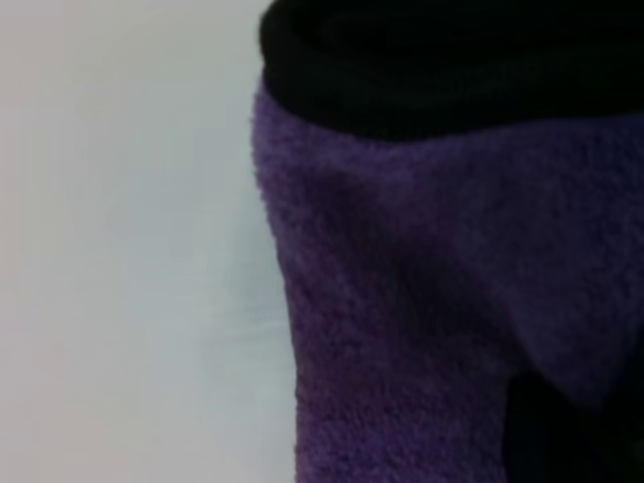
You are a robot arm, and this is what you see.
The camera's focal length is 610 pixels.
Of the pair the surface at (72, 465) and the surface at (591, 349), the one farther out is the surface at (72, 465).
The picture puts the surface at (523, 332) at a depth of 0.12 m.
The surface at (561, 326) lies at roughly 0.12 m from the camera.
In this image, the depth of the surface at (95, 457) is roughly 0.15 m.
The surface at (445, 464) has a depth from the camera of 0.12 m.
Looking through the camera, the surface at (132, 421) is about 0.14 m away.
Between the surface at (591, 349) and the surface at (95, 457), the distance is 0.12 m.
